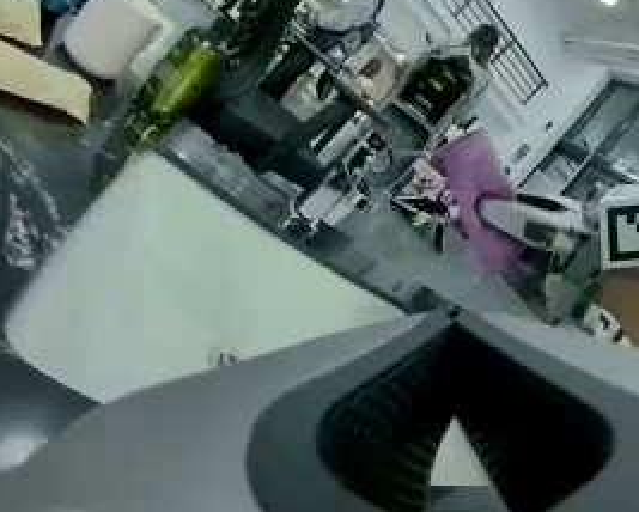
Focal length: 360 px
farther object (the spot at column 245, row 111 | the spot at column 573, row 3): The spot at column 573, row 3
farther object (the spot at column 606, row 364 | the spot at column 534, row 173): The spot at column 534, row 173
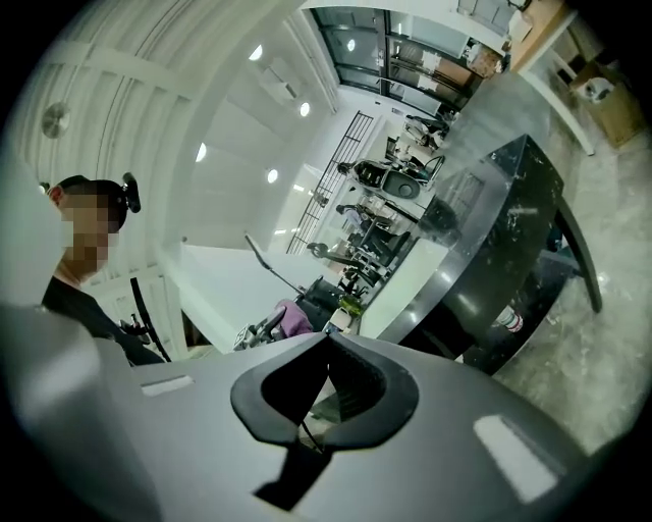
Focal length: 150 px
farther object (the spot at column 317, row 116 | the spot at column 405, row 129): The spot at column 317, row 116
farther object (the spot at column 450, row 219 | the spot at column 262, row 124): The spot at column 262, row 124
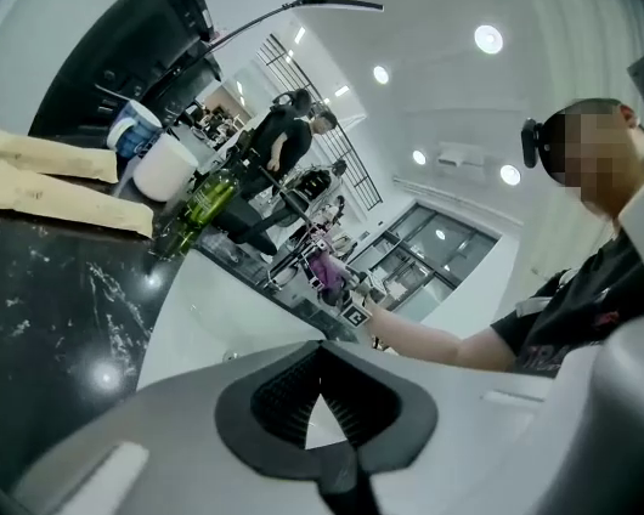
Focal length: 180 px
farther object (the spot at column 390, row 94 | the spot at column 359, row 108): The spot at column 359, row 108
farther object (the spot at column 384, row 112 | the spot at column 394, row 192): The spot at column 394, row 192
